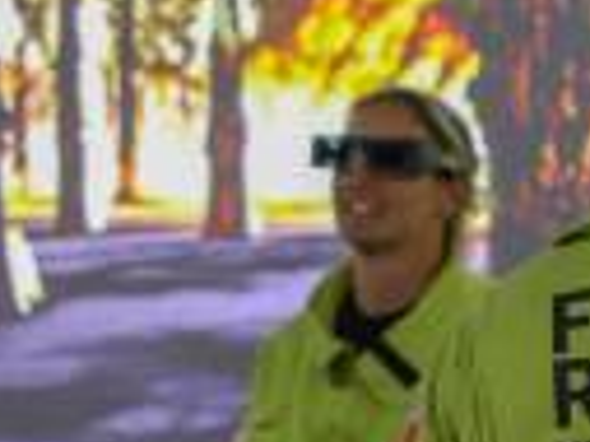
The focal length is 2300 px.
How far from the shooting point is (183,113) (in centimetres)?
992

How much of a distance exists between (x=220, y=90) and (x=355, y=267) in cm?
689

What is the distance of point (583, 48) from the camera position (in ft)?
26.4

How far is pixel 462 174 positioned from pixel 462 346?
1.53 m

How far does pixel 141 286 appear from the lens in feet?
28.5

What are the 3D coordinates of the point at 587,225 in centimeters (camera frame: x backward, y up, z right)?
(-145, 0, 18)

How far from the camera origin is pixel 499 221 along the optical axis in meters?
8.12

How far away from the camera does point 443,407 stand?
1.51 meters

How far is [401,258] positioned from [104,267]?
247 inches

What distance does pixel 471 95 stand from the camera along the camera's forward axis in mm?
8075

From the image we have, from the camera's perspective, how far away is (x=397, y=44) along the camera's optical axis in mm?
8738

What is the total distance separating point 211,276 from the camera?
334 inches

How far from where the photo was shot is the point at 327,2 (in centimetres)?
909

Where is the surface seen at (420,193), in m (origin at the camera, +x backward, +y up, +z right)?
(-2.91, 0.04, 0.16)

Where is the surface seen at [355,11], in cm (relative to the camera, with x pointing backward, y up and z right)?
(-898, 81, 23)
